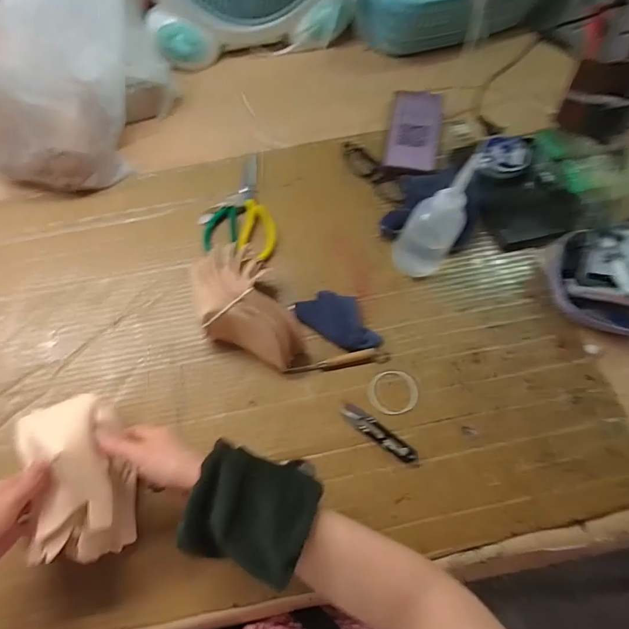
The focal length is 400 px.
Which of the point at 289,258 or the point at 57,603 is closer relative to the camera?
the point at 57,603

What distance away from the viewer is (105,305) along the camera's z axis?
20.52 inches

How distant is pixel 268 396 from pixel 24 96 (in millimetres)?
486

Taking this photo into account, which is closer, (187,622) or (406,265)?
(187,622)

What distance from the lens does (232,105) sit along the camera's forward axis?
0.76m

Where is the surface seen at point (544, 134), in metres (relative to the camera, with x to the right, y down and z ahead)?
(0.316, -0.248, 0.673)

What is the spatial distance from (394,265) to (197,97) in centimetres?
47.2

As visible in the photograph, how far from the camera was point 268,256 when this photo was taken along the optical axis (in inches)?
22.45

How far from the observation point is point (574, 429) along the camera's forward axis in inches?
21.24

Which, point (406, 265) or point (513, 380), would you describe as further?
point (406, 265)

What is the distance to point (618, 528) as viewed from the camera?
477mm

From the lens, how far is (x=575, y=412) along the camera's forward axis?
0.54m

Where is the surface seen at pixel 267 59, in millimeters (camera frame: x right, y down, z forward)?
(-93, -443, 768)

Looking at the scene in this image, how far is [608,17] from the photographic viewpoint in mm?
591

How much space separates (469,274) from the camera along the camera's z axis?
58.8 centimetres

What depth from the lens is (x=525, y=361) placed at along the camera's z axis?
1.783 feet

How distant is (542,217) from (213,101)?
1.849 ft

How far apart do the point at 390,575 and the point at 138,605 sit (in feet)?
0.88

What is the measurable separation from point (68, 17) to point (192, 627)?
0.81 m

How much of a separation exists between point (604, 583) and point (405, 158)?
1.44m

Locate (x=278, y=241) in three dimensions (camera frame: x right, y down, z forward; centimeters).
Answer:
(-5.8, -10.0, 59.1)

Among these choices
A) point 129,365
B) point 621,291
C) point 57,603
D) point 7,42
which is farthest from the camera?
point 7,42

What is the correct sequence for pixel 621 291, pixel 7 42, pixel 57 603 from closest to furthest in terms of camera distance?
pixel 57 603, pixel 621 291, pixel 7 42
